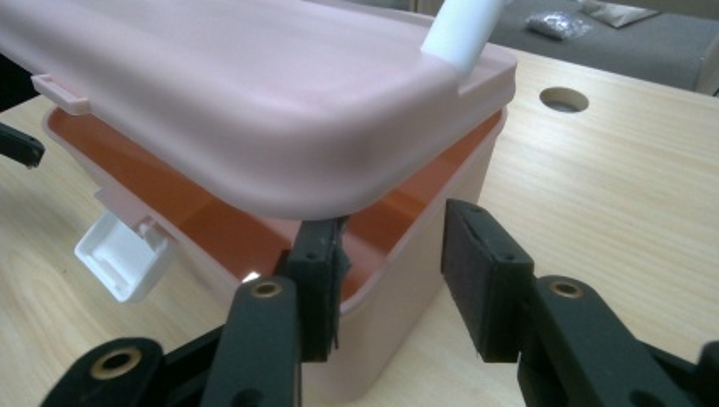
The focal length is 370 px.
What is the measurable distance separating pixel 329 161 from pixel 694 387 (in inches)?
3.00

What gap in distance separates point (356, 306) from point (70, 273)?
0.29m

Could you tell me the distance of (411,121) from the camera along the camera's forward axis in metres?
0.10

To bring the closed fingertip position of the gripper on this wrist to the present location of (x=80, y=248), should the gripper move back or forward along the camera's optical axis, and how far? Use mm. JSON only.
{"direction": "forward", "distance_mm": 57}

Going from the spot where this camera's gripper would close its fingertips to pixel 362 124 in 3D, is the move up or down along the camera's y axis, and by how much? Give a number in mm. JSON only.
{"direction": "up", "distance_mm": 25}

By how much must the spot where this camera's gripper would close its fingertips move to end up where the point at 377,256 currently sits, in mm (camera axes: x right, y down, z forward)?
(5, 34, 167)

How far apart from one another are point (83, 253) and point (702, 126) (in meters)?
0.51

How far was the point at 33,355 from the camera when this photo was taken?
0.815 feet

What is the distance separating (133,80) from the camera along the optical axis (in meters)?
0.11

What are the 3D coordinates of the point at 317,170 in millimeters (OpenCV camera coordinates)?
(-10, -8, 86)

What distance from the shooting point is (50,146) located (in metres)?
0.40

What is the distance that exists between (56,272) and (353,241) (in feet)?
0.78

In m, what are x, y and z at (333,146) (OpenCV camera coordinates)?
(-0.006, -0.013, 0.084)

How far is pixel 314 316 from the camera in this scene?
2.98 inches

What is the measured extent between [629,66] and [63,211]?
6.361 ft

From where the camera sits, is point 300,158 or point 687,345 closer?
point 300,158

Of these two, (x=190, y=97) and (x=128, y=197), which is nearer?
(x=190, y=97)

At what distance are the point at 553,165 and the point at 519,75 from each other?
0.16m

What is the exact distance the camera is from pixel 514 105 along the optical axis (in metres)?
0.40

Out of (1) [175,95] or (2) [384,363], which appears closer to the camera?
(1) [175,95]

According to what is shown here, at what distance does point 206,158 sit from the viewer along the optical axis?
9.7cm

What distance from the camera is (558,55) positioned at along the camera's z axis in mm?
1639

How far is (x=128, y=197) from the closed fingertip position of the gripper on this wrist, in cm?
12.3

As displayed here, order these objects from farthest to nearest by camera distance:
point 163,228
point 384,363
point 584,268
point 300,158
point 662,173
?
point 662,173, point 584,268, point 384,363, point 163,228, point 300,158

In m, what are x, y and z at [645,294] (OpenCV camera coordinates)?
(0.195, 0.062, 0.249)

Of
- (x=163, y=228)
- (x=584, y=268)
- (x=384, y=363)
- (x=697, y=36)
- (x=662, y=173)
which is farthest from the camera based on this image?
(x=697, y=36)

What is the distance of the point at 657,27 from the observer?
173.4cm
